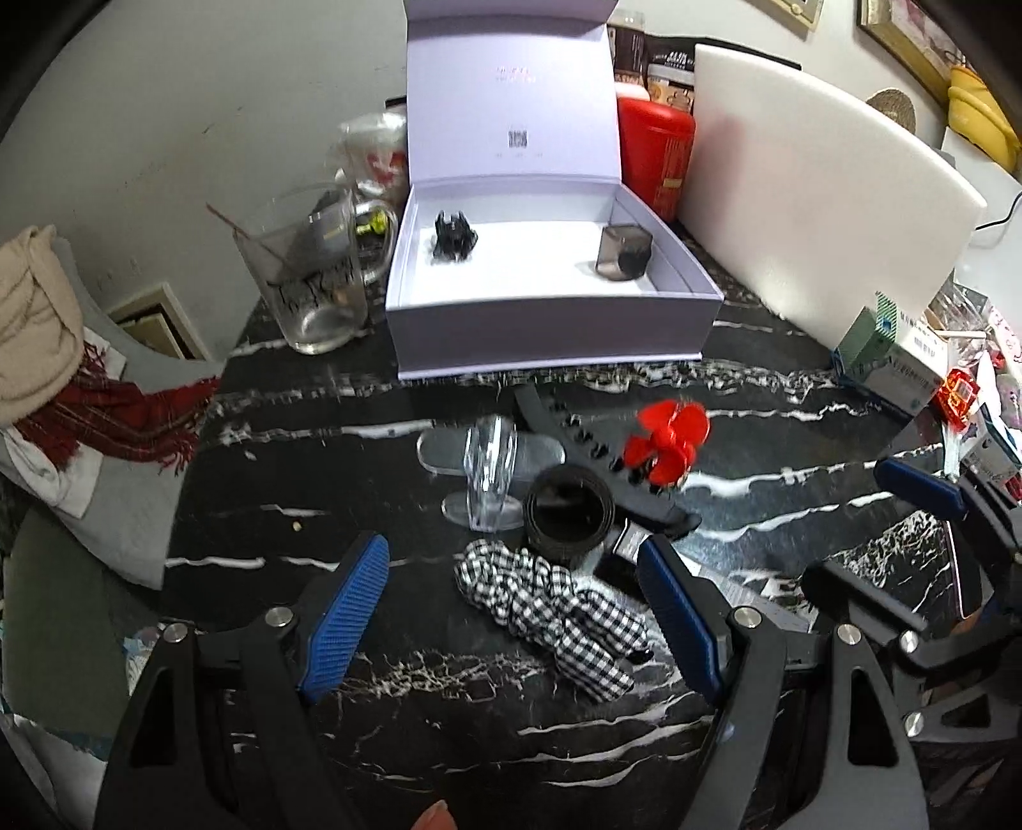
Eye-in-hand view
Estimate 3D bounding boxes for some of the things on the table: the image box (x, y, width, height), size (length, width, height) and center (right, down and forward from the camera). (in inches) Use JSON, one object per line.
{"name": "checkered fabric scrunchie", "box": [455, 540, 194, 161], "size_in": [3.7, 1.5, 1.2], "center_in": [0.7, 3.5, 6.2]}
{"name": "black tape roll", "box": [523, 464, 91, 99], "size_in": [1.5, 1.4, 1.7], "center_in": [1.0, 2.0, 7.0]}

